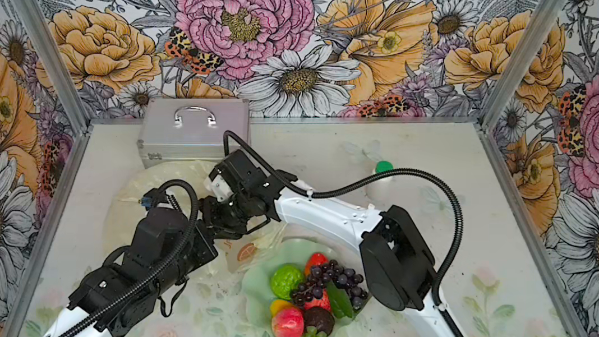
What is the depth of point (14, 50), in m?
0.968
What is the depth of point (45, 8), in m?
1.020
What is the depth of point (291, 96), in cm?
122.8
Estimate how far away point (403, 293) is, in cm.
58.9
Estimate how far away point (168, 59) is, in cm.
112.9
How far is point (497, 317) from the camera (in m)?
0.880
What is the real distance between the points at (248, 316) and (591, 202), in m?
0.753
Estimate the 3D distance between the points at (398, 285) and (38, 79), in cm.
96.9
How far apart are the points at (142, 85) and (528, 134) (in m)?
1.044
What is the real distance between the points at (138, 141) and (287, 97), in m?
0.450
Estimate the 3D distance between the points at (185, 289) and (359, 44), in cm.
75.8
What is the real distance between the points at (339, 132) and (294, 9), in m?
0.372
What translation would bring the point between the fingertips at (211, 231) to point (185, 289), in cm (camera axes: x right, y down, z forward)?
-2.3, 6.9, -12.0
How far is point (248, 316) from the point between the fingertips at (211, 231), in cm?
19.5
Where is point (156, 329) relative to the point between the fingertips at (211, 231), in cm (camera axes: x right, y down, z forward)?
-12.0, 21.0, 7.8
